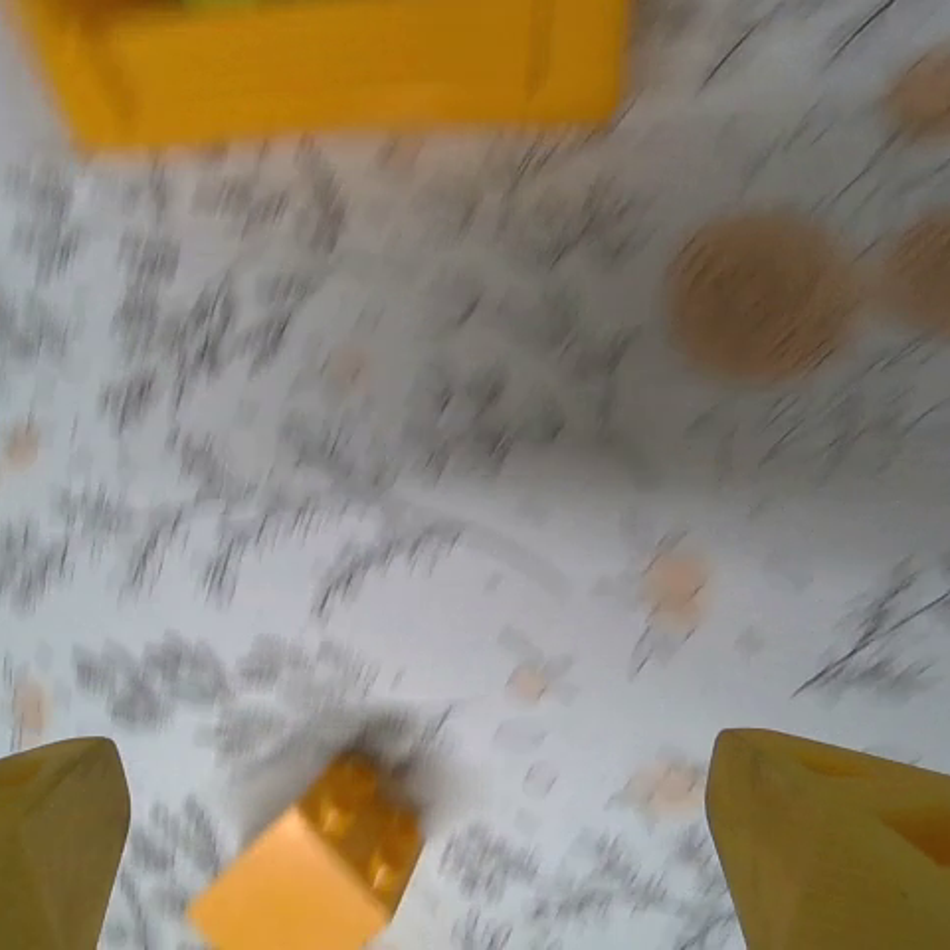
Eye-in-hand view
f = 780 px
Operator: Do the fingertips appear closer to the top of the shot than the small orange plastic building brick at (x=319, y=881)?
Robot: yes
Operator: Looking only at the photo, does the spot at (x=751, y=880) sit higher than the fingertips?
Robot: no
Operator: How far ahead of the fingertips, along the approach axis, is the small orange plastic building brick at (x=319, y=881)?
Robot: 0.043m
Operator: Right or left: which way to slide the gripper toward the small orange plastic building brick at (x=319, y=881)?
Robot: left
